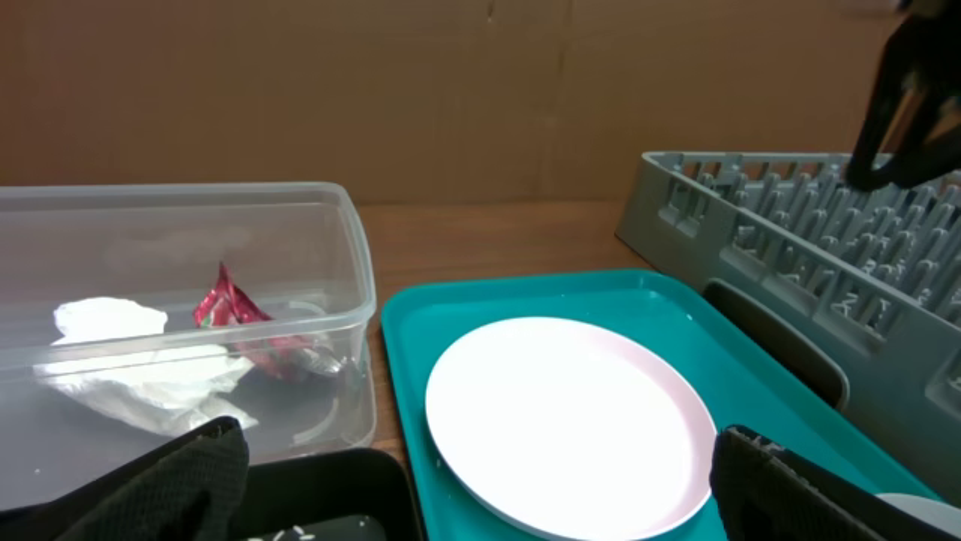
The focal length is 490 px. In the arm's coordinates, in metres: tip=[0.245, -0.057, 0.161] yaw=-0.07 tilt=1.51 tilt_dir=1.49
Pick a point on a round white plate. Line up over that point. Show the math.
Round white plate: pixel (572, 426)
Going straight down, the gripper lands: below the picture
Error right in the picture ~ 0.080 m
Error up in the picture ~ 0.163 m
Picture right, in the arm's axes = (cos(yaw), sin(yaw)) = (cos(-0.07), sin(-0.07)) = (0.998, -0.070)
Picture up, in the arm's axes = (-sin(yaw), cos(yaw)) = (0.070, 0.998)
Move = error right * picture right + error up * picture up = 0.080 * (0.998, -0.070) + 0.163 * (0.070, 0.998) = (0.091, 0.157) m
Goal = tip + move = (0.245, -0.057) + (0.091, 0.157) = (0.336, 0.100) m
Distance to move = sqrt(0.091**2 + 0.157**2) = 0.181 m
Lined up already (within 0.02 m)? 0.181 >= 0.02, so no
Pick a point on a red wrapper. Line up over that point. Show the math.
Red wrapper: pixel (225, 308)
Going straight down, the gripper lands: below the picture
Error right in the picture ~ -0.169 m
Error up in the picture ~ 0.225 m
Picture right, in the arm's axes = (cos(yaw), sin(yaw)) = (cos(-0.07), sin(-0.07)) = (0.998, -0.070)
Picture up, in the arm's axes = (-sin(yaw), cos(yaw)) = (0.070, 0.998)
Move = error right * picture right + error up * picture up = -0.169 * (0.998, -0.070) + 0.225 * (0.070, 0.998) = (-0.153, 0.236) m
Goal = tip + move = (0.245, -0.057) + (-0.153, 0.236) = (0.092, 0.179) m
Distance to move = sqrt((-0.153)**2 + 0.236**2) = 0.281 m
Lined up already (within 0.02 m)? 0.281 >= 0.02, so no
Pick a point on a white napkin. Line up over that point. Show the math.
White napkin: pixel (152, 389)
Going straight down, the gripper lands: below the picture
Error right in the picture ~ -0.168 m
Error up in the picture ~ 0.135 m
Picture right, in the arm's axes = (cos(yaw), sin(yaw)) = (cos(-0.07), sin(-0.07)) = (0.998, -0.070)
Picture up, in the arm's axes = (-sin(yaw), cos(yaw)) = (0.070, 0.998)
Move = error right * picture right + error up * picture up = -0.168 * (0.998, -0.070) + 0.135 * (0.070, 0.998) = (-0.158, 0.146) m
Goal = tip + move = (0.245, -0.057) + (-0.158, 0.146) = (0.087, 0.089) m
Distance to move = sqrt((-0.158)**2 + 0.146**2) = 0.215 m
Lined up already (within 0.02 m)? 0.215 >= 0.02, so no
